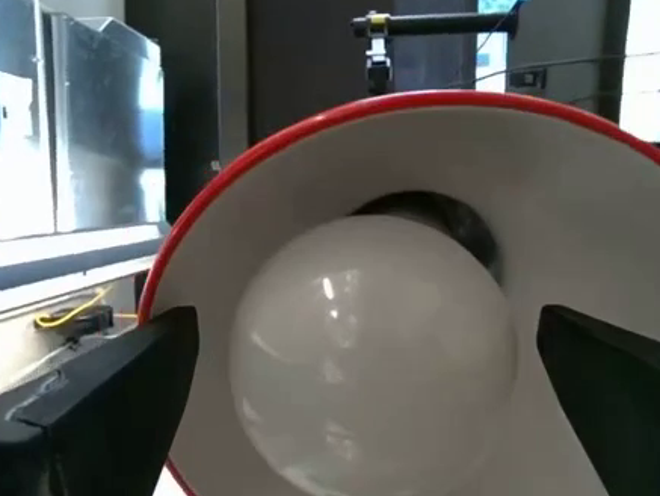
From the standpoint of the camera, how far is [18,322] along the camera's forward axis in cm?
228.8

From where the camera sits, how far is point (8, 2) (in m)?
1.786

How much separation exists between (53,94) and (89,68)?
308 millimetres

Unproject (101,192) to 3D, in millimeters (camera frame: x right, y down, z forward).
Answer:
(-1110, -268, 2359)

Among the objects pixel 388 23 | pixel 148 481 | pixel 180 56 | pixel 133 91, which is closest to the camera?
pixel 148 481

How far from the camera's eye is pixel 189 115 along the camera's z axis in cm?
318.4

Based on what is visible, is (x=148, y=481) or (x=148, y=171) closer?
(x=148, y=481)

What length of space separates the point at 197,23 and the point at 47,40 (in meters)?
1.325

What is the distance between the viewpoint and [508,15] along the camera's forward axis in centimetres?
115.0

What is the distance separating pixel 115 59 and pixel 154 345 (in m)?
2.772

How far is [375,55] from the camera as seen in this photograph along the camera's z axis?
1126 millimetres

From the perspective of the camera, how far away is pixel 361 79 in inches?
117.79

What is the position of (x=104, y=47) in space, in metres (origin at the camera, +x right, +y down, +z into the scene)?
(-1.108, -0.985, 2.369)

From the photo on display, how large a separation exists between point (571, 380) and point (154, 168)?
2982 mm

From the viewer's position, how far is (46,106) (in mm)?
1977

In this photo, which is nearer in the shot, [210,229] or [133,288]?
[210,229]

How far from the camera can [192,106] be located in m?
3.175

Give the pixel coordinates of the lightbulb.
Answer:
(372, 350)
